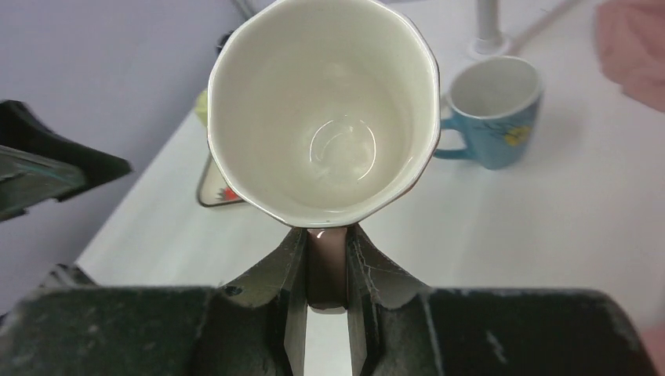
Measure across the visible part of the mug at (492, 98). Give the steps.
Physical size ≈ 10.6 cm
Endpoints: (479, 162), (501, 57)
Apparent size = √((501 - 479)² + (162 - 57)²) = 107 px
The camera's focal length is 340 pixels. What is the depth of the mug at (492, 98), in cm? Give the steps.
Distance = focal length × physical size / apparent size = 340 × 10.6 / 107 = 33.7 cm
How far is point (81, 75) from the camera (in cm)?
63.5
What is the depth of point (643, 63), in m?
0.349
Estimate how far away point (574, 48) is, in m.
0.424
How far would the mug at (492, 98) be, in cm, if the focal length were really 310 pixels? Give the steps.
Distance = focal length × physical size / apparent size = 310 × 10.6 / 107 = 30.7 cm
